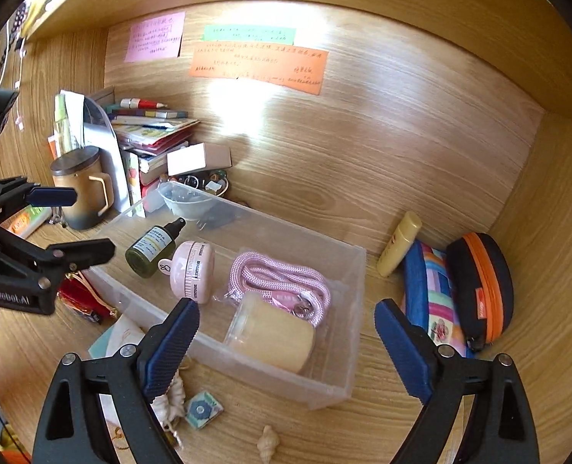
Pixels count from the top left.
Q: Next: the dark green spray bottle located at (x=152, y=249) or the cream jar located at (x=270, y=337), which is closer to the camera?
A: the cream jar
Q: So which is further, point (x=378, y=195) or the small teal square located at (x=203, y=409)?
A: point (x=378, y=195)
Q: From the camera, how far is the round pink case located at (x=194, y=272)?
A: approximately 19.9 centimetres
Q: what depth is point (x=305, y=94) at
A: approximately 27.4 centimetres
Q: In this picture, how far from the camera is point (x=242, y=395)?
A: approximately 17.6 centimetres
Q: Depth estimate for point (x=315, y=173), please.
A: approximately 33.4 centimetres
